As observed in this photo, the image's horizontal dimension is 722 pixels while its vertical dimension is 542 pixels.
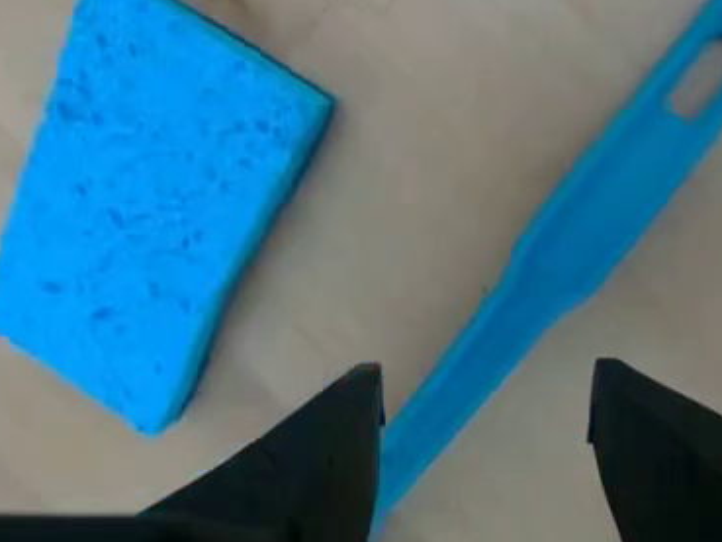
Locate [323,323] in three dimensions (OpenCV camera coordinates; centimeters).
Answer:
(-1.0, 1.5, 17.7)

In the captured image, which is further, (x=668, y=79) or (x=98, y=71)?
(x=98, y=71)

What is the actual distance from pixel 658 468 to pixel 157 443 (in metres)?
0.170

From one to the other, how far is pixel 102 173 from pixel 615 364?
0.133 meters

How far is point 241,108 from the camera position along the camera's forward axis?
0.150 metres

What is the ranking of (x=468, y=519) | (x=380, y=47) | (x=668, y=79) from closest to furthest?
(x=668, y=79) → (x=380, y=47) → (x=468, y=519)

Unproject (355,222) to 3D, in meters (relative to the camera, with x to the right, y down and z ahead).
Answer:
(-0.001, -0.013, 0.165)

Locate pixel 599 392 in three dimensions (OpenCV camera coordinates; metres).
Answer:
(0.038, 0.019, 0.096)

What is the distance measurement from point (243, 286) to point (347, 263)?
1.27 inches

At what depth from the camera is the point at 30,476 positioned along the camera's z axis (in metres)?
0.232

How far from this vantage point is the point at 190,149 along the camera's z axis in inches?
6.18

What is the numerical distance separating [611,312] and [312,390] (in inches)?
3.39

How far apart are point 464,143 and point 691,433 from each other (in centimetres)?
9.4

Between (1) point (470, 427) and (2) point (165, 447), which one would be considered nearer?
(1) point (470, 427)

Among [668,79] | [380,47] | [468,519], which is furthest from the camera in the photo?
[468,519]

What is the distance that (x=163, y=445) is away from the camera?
208 mm

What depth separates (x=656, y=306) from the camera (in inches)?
5.77

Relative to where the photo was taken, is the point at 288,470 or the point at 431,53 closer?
the point at 288,470

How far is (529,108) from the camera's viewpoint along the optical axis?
0.471 feet

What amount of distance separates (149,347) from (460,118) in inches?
4.06

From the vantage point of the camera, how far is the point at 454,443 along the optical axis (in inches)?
6.85

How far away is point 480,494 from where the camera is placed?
0.578 ft

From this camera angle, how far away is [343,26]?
0.499 ft
